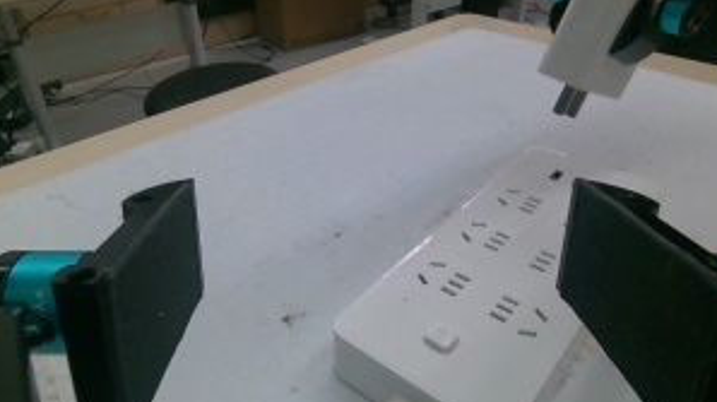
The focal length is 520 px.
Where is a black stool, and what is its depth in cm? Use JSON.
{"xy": [193, 83], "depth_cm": 117.1}
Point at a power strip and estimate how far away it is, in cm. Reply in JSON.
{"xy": [455, 333], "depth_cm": 22.3}
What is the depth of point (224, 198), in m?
0.373
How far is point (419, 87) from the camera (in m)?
0.526
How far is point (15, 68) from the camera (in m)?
1.569
